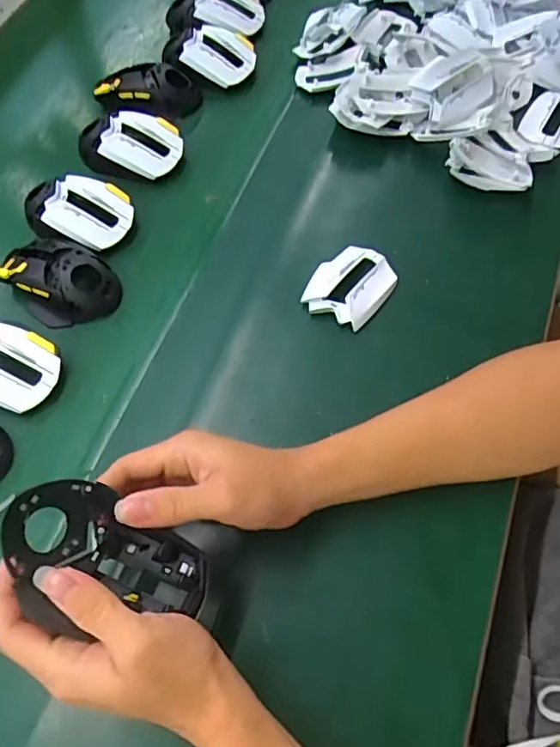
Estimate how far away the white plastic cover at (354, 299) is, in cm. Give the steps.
Edges: (370, 248), (321, 314)
Physical span: about 7.1 cm
Apparent span = sqrt((370 - 321)^2 + (314 - 248)^2) = 82 px
Focal length: about 570 px
Distance from the camera = focal length * physical span / apparent span = 570 * 7.1 / 82 = 49.4 cm
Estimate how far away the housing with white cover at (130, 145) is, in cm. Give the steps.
Edges: (78, 139), (183, 149)
Physical span: about 10.9 cm
Apparent span = sqrt((183 - 78)^2 + (149 - 139)^2) = 105 px
Distance from the camera = focal length * physical span / apparent span = 570 * 10.9 / 105 = 59.2 cm
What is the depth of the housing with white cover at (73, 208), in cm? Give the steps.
Edges: (28, 194), (133, 226)
Physical span: about 10.5 cm
Apparent span = sqrt((133 - 28)^2 + (226 - 194)^2) = 110 px
Distance from the camera = focal length * physical span / apparent span = 570 * 10.5 / 110 = 54.4 cm
